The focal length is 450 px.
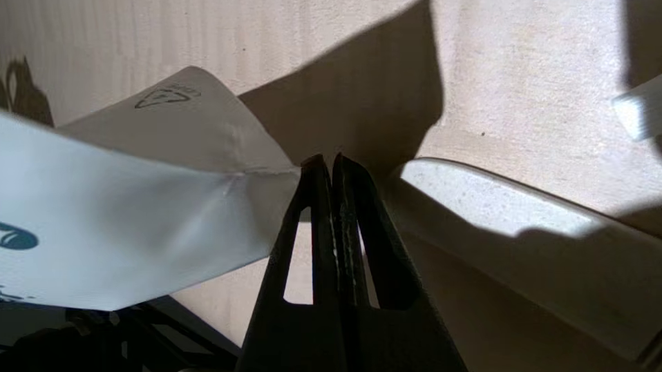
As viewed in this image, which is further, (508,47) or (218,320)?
(218,320)

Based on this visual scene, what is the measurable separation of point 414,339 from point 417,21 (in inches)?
2.94

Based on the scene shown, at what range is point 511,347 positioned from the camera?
114 mm

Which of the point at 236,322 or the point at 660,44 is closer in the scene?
the point at 660,44

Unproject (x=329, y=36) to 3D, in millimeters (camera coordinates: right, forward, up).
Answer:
(-1, 126, 42)

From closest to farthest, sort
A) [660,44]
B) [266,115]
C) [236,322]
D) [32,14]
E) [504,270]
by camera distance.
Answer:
1. [660,44]
2. [504,270]
3. [266,115]
4. [236,322]
5. [32,14]

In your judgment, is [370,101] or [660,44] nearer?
[660,44]

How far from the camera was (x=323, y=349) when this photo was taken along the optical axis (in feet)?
0.235

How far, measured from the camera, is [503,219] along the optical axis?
10.7 cm

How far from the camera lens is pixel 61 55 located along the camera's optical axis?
23.2 centimetres

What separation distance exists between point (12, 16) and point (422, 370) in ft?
1.057

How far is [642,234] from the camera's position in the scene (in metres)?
0.092

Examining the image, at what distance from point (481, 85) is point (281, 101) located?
6.3 cm

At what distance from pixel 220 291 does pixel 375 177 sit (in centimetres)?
10.0

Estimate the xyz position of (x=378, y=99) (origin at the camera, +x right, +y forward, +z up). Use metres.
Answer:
(0.012, 0.121, 0.023)

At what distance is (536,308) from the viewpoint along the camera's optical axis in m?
0.108

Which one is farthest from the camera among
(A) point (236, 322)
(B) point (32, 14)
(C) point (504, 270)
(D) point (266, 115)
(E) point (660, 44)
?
(B) point (32, 14)

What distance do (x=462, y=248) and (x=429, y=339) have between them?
44 mm

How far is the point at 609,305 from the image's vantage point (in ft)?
0.321

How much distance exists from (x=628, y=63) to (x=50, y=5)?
0.859 feet

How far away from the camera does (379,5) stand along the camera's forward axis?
11.5cm

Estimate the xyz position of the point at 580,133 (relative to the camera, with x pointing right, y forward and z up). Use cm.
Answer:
(5.0, 9.5, 1.1)

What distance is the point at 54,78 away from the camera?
0.244m
